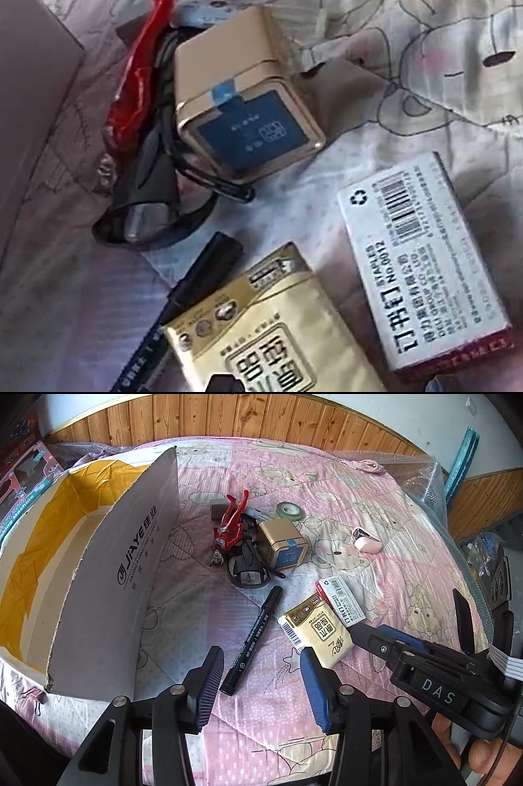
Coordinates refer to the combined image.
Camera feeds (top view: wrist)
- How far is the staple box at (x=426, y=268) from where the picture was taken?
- About 17.6 cm.
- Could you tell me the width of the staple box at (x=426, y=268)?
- About 3.7 cm.
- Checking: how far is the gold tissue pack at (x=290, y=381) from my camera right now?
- About 16.6 cm.
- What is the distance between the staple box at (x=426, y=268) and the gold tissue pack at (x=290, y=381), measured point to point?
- About 5.3 cm.
